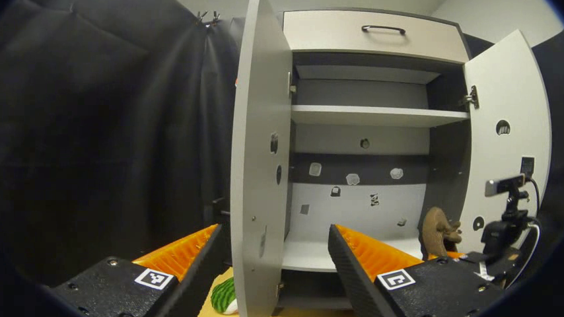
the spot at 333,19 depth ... 40 cm
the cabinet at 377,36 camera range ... 39 cm
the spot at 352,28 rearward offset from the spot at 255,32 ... 19 cm
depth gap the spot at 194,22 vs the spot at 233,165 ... 52 cm
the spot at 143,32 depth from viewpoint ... 50 cm
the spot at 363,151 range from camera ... 67 cm
